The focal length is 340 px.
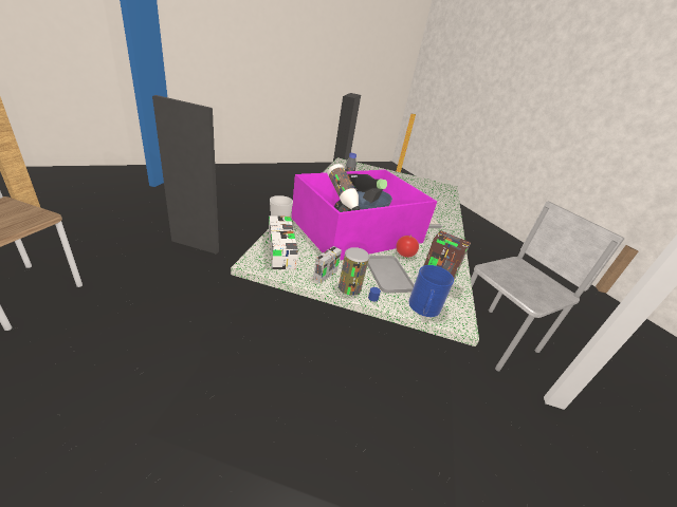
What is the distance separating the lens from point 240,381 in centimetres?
161.7

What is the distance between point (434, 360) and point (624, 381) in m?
1.184

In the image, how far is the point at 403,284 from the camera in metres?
1.004

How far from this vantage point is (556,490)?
1424mm

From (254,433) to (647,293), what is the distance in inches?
67.75

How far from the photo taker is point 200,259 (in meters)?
2.359

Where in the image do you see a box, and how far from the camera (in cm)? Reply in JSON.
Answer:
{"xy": [282, 243], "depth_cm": 97.0}

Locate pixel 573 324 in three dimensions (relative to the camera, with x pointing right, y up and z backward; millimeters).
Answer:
(1686, -511, -2401)

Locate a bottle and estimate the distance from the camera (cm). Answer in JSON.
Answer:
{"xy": [344, 187], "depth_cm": 108.9}

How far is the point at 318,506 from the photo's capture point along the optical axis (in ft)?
4.079

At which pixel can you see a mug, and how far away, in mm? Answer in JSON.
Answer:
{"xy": [431, 290], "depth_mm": 850}

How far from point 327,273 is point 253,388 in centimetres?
94.8

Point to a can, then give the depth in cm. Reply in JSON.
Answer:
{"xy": [353, 270], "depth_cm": 87.7}

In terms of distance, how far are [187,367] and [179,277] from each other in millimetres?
727

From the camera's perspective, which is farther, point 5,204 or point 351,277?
point 5,204

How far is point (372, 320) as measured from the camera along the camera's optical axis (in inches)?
83.25

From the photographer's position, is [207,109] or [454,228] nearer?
[454,228]

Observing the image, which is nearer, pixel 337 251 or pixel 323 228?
pixel 337 251

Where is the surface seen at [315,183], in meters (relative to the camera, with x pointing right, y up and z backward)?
(-0.082, 0.254, -1.212)

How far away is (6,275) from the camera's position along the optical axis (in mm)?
1953

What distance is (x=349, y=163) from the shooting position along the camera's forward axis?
138.3 centimetres
